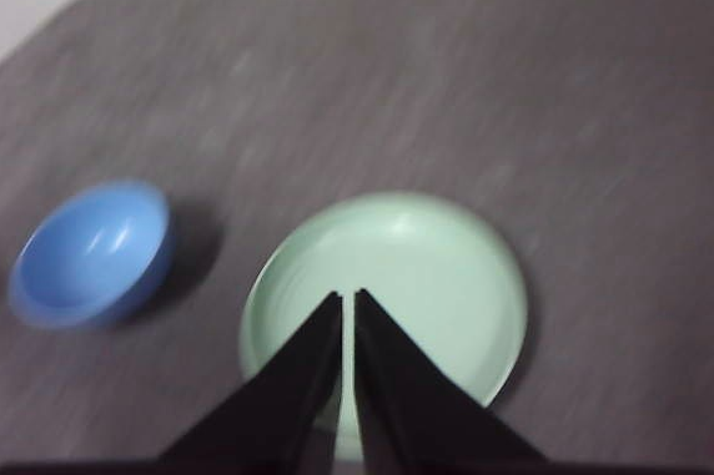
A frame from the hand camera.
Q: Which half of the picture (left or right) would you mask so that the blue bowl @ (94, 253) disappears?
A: left
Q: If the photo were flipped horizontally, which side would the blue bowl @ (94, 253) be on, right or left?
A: right
